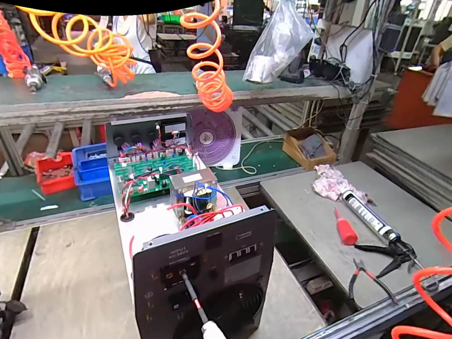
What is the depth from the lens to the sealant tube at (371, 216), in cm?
96.5
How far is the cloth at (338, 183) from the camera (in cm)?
113.4
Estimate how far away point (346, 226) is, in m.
0.913
